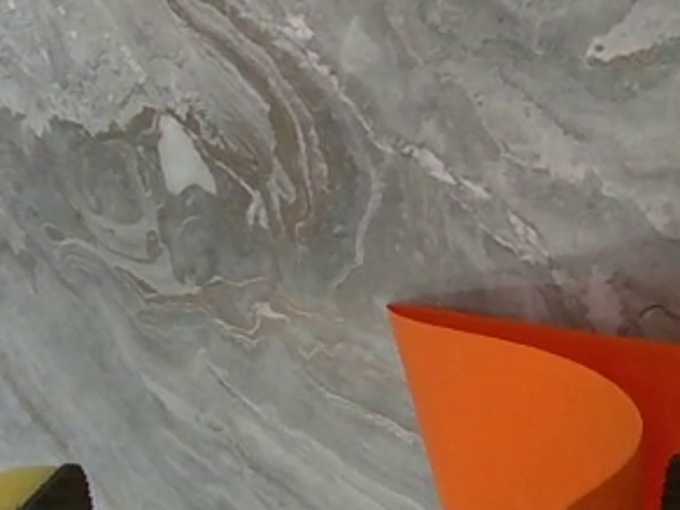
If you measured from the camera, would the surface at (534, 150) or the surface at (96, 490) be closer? the surface at (534, 150)
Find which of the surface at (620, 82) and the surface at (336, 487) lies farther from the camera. the surface at (336, 487)
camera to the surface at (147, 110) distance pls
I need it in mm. 197 mm
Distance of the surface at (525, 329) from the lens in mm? 127 mm
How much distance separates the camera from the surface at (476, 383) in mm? 136 mm
